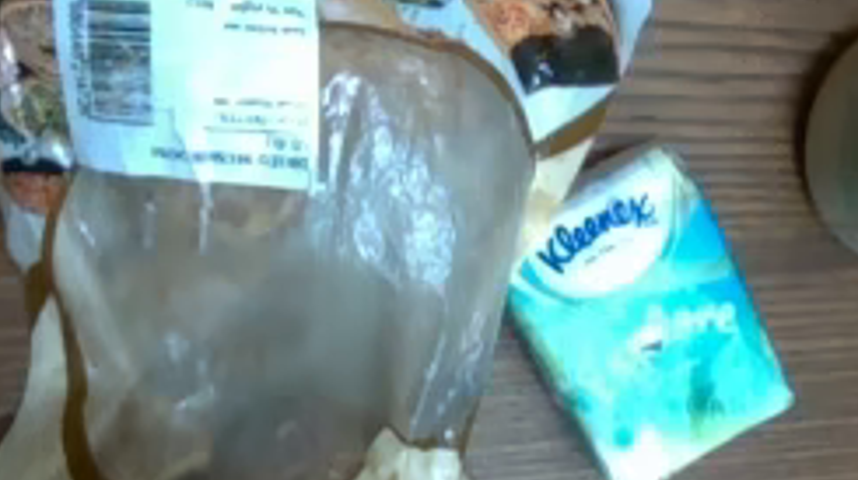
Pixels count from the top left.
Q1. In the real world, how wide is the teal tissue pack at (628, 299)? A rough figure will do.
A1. 53 mm

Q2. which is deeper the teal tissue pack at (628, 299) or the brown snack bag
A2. the teal tissue pack

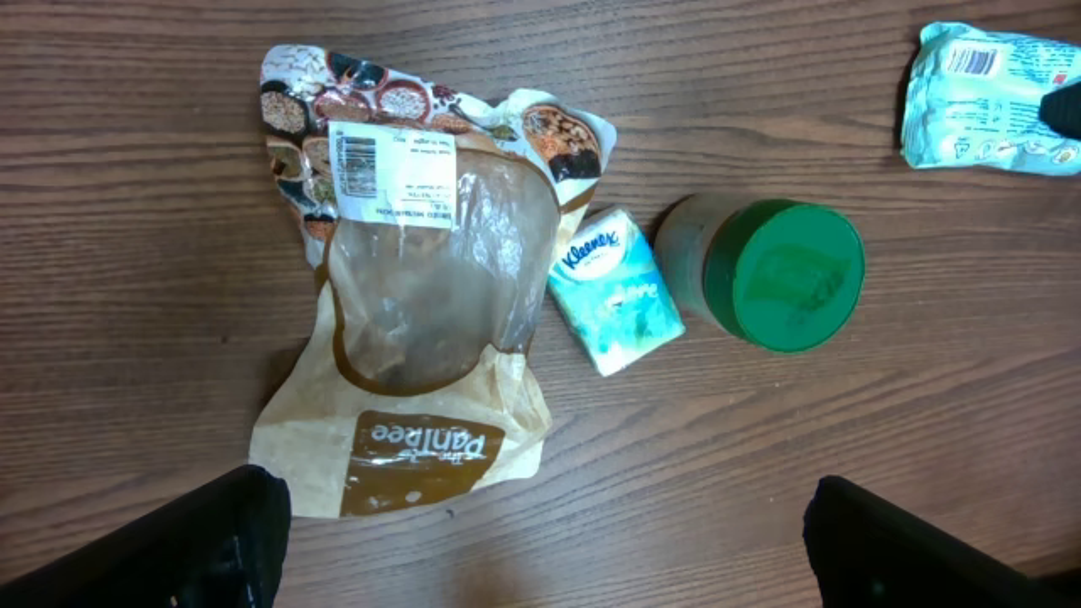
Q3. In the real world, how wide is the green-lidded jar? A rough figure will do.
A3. 61 mm

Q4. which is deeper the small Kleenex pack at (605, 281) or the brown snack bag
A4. the small Kleenex pack

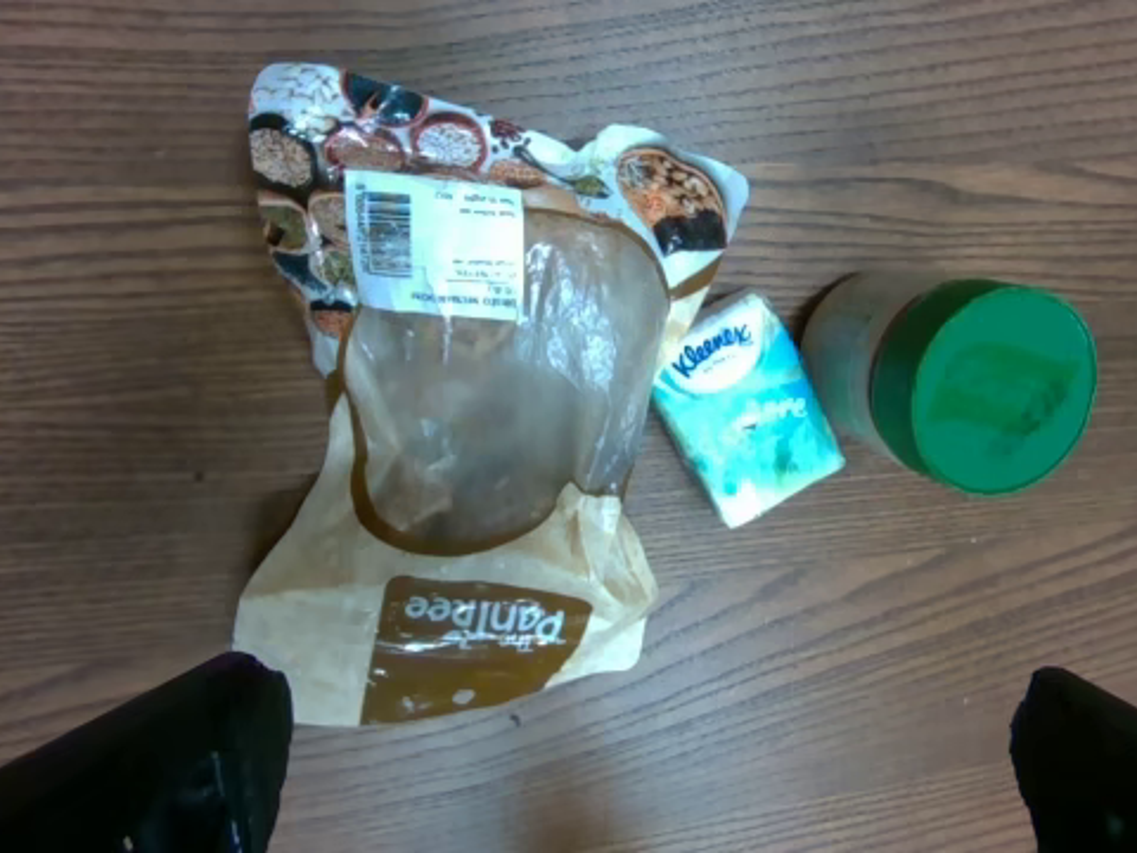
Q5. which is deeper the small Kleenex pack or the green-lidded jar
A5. the small Kleenex pack

